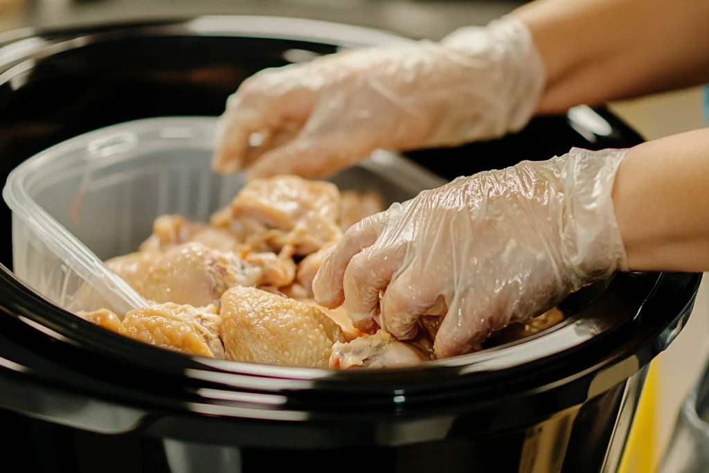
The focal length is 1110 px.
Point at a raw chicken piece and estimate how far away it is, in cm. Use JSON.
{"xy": [209, 273], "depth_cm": 56.9}
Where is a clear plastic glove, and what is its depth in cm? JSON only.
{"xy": [383, 102], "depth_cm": 66.4}
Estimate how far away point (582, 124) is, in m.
0.665
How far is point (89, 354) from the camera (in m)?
0.448
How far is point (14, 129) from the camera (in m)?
0.656
